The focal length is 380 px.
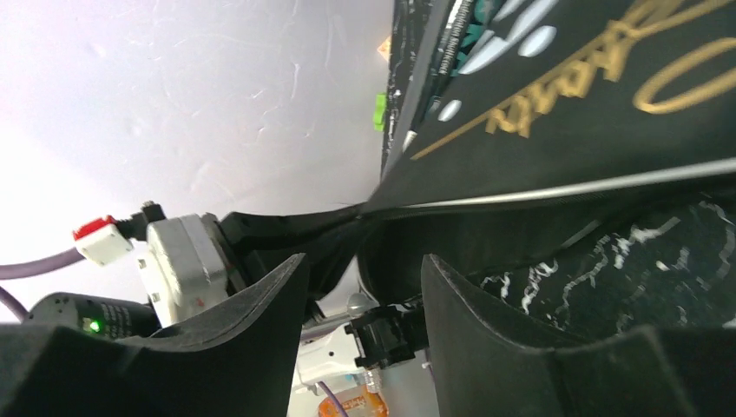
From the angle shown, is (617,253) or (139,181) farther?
(139,181)

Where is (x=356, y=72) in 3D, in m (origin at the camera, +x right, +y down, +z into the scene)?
(-0.022, -0.248, 0.664)

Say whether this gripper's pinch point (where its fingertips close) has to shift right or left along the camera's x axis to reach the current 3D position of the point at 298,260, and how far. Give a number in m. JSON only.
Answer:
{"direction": "left", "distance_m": 0.023}

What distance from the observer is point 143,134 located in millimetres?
571

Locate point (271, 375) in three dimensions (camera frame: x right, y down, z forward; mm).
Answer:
(-24, 40, 91)

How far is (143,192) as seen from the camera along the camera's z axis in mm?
612

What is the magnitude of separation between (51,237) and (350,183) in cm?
51.0

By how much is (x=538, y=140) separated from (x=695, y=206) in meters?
0.164

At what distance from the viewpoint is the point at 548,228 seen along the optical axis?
367mm

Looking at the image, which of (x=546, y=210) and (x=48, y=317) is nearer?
(x=48, y=317)

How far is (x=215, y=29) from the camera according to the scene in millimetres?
546

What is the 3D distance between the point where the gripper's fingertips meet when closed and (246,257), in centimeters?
11.4

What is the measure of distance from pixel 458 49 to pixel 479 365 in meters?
0.375

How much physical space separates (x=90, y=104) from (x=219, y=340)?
0.616 m

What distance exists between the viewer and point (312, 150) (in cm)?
70.4

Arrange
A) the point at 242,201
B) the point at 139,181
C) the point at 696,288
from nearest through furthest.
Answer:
the point at 696,288 → the point at 139,181 → the point at 242,201

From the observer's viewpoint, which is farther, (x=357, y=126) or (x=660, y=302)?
(x=357, y=126)

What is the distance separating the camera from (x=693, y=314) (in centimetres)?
26.8

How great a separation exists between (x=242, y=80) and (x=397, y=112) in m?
0.253

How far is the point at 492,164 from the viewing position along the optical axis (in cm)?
20.1

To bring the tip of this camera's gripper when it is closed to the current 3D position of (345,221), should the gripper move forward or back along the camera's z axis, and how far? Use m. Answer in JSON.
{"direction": "forward", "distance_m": 0.137}

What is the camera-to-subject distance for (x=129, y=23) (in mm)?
500

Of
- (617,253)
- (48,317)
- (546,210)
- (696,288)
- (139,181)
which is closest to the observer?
(48,317)

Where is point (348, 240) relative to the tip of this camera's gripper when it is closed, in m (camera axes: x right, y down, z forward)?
(-0.013, 0.001, 0.134)

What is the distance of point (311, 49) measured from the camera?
2.013 feet

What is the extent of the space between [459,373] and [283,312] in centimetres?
4.8

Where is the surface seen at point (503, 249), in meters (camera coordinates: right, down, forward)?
(0.155, 0.043, 0.430)
